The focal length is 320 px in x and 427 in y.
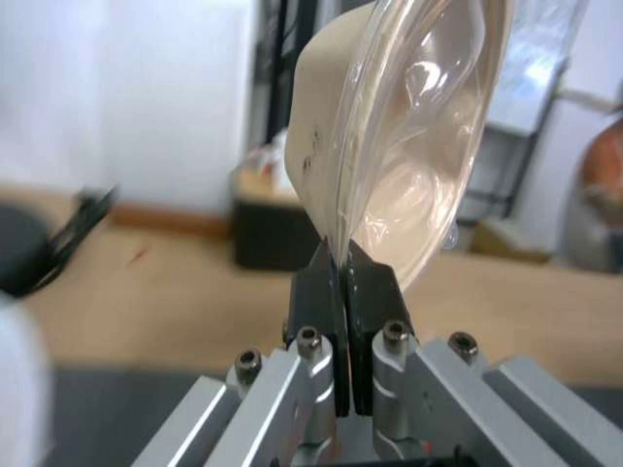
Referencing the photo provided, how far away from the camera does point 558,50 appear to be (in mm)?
2431

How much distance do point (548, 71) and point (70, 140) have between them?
3105 mm

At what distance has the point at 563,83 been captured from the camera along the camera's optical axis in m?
2.562

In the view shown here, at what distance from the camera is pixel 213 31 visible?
0.382 m

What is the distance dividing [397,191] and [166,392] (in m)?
0.230

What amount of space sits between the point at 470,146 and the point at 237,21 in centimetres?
30.9

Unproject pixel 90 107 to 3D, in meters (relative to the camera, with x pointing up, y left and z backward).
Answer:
(0.123, 0.280, -0.398)

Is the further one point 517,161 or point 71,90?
point 517,161

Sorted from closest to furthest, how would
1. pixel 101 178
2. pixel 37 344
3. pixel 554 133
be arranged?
pixel 37 344 < pixel 101 178 < pixel 554 133

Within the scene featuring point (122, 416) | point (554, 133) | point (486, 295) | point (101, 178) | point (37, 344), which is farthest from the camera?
point (554, 133)

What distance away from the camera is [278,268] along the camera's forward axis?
1.409 feet

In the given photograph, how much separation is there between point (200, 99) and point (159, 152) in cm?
7.3

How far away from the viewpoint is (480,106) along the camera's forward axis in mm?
179

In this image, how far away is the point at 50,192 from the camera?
419 mm

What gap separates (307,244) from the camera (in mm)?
410

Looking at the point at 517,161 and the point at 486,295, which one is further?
the point at 517,161

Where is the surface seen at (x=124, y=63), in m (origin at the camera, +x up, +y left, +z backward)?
(0.157, 0.225, -0.379)

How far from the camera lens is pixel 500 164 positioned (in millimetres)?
2839

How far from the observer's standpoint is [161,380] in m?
0.281

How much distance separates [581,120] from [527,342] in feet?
10.047

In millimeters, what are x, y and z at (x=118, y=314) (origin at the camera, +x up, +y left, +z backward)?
(-62, 202, -330)

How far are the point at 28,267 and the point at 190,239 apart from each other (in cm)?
17.7

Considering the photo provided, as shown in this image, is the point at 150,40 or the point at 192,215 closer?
the point at 150,40
